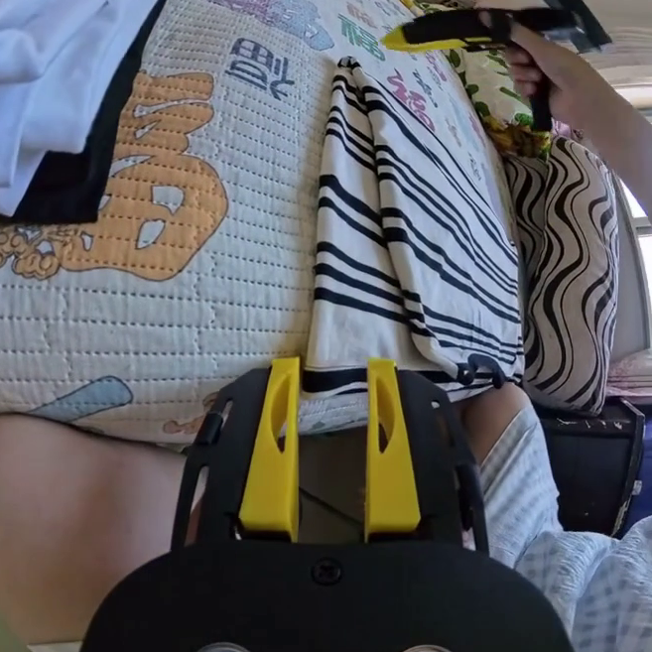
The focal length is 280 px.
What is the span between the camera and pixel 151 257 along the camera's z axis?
121 millimetres

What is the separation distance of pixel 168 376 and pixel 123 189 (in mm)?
102

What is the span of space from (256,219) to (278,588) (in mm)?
173

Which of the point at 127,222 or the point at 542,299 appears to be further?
the point at 542,299

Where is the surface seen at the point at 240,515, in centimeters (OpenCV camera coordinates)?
(-2.2, 4.7, 5.8)

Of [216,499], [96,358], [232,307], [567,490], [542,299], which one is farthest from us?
[542,299]

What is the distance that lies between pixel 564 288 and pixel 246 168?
838 millimetres

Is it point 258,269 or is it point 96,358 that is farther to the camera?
point 258,269

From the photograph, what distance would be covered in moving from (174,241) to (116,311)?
4.5 centimetres

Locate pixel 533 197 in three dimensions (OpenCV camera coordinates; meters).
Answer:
(0.793, -0.519, 0.846)

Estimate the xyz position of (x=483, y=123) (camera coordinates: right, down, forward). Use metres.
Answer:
(0.589, -0.795, 0.814)

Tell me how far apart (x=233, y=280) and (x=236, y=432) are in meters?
0.091

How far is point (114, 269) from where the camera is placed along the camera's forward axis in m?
0.108

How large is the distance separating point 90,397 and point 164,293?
63 millimetres

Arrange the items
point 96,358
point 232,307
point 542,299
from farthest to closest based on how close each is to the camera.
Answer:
1. point 542,299
2. point 232,307
3. point 96,358

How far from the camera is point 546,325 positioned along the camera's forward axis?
62.3 centimetres

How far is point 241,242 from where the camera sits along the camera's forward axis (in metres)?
0.154

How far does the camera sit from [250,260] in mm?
157

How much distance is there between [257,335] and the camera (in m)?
0.155

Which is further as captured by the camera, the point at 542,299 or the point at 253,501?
the point at 542,299

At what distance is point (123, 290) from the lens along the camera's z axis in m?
0.111

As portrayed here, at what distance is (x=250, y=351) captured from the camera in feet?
0.497

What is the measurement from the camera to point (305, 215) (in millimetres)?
189
